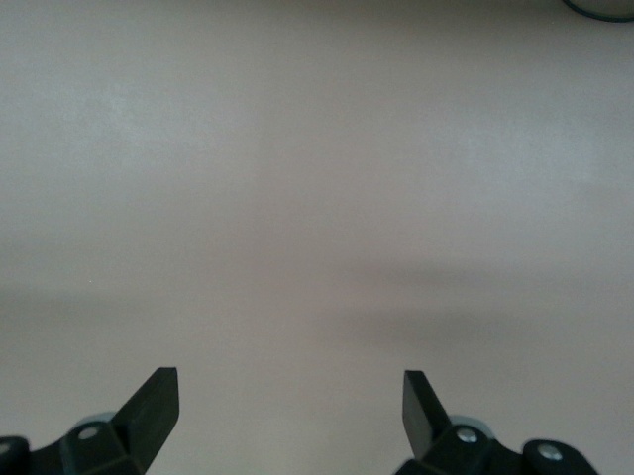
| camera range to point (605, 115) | 550 mm |
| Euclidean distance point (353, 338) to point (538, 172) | 366 mm |
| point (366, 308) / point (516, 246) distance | 244 mm |
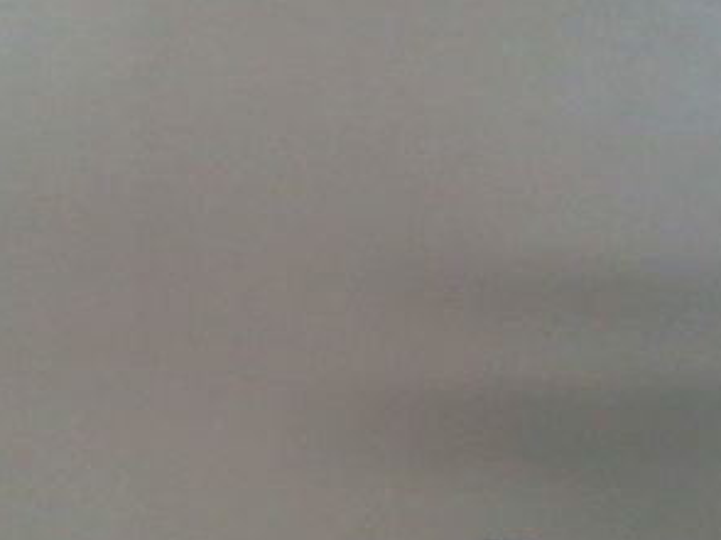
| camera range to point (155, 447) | 562 mm |
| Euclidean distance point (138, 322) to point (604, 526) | 310 mm |
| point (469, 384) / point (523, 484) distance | 73 mm |
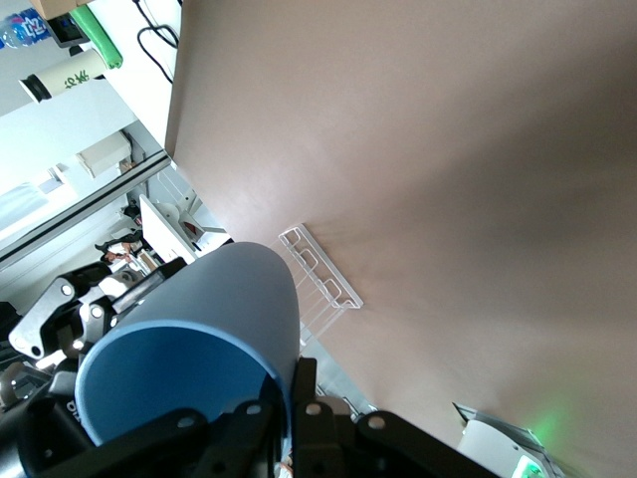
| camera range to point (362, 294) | 809 mm |
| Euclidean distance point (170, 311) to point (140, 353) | 56 mm |
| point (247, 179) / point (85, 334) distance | 587 mm |
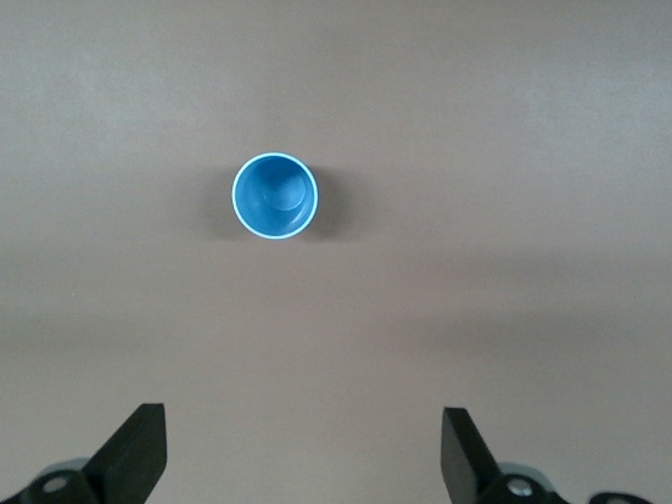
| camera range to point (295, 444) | 595 mm |
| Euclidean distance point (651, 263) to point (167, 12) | 620 mm |
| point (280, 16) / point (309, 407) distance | 453 mm |
